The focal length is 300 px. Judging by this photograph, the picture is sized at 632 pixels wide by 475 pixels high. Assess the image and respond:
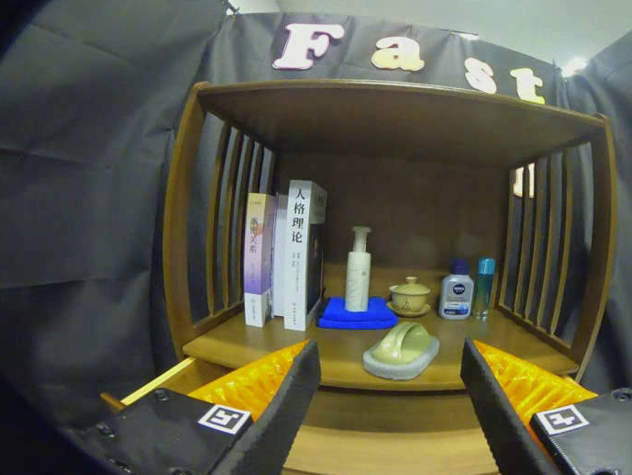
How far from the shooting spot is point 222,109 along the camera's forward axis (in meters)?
0.385

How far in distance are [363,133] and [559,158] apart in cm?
33.4

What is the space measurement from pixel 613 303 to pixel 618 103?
0.989 meters

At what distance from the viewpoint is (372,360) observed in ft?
1.059

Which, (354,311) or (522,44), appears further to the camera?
(522,44)

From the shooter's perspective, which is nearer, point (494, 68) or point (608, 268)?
point (608, 268)

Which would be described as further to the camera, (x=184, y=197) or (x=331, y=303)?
(x=331, y=303)

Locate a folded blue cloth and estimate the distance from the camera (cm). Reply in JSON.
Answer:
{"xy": [365, 320], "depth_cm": 47.6}

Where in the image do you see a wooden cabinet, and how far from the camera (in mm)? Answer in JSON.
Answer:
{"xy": [392, 251], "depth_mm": 612}

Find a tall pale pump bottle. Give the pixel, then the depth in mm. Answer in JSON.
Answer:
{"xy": [357, 271], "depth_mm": 529}

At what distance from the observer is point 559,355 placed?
28.9 cm

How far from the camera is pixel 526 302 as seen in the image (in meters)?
0.421

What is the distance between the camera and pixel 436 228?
592 millimetres

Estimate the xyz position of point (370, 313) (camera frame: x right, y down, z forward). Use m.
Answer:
(0.086, 0.148, 0.488)

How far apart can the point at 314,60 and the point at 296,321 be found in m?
1.338

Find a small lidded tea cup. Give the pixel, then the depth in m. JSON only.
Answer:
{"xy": [410, 297], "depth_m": 0.518}

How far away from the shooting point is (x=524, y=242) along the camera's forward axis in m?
0.453

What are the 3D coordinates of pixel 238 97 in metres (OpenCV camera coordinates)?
(-0.113, -0.200, 0.345)

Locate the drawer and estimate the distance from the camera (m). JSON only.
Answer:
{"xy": [392, 444], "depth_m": 0.286}

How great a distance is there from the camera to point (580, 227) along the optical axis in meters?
0.750

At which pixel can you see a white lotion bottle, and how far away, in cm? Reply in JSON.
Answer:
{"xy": [456, 289], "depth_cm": 49.7}

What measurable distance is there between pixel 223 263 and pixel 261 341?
0.152 metres

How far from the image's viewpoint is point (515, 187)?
0.517m
